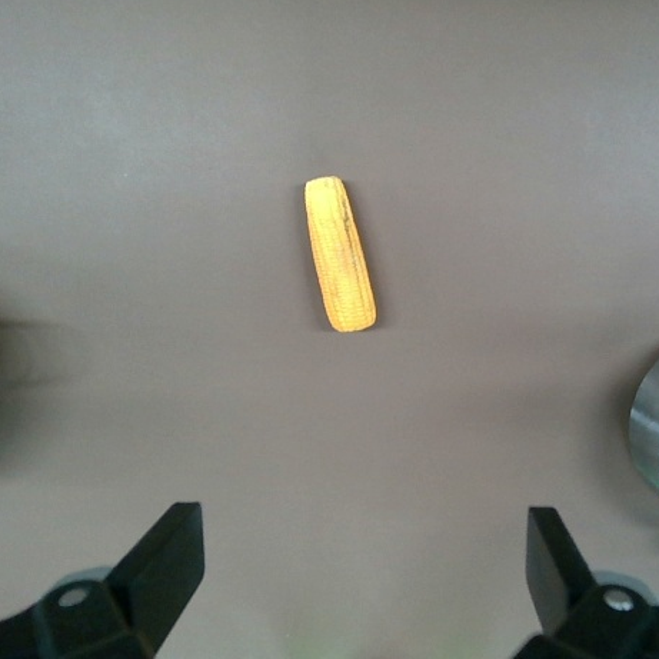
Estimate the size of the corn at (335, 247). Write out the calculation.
Physical span ≈ 15.2 cm
Edge pixels: (320, 178), (355, 331)
Span in the image = √((355 − 320)² + (331 − 178)²) = 157 px
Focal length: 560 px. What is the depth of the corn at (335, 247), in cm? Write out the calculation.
Depth = focal length × physical span ÷ span in the image = 560 × 15.2 ÷ 157 = 54.2 cm
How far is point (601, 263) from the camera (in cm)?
59.2
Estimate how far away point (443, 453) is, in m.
0.627
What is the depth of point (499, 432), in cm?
62.5
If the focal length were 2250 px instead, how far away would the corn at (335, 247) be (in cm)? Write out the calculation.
Depth = focal length × physical span ÷ span in the image = 2250 × 15.2 ÷ 157 = 217.8 cm
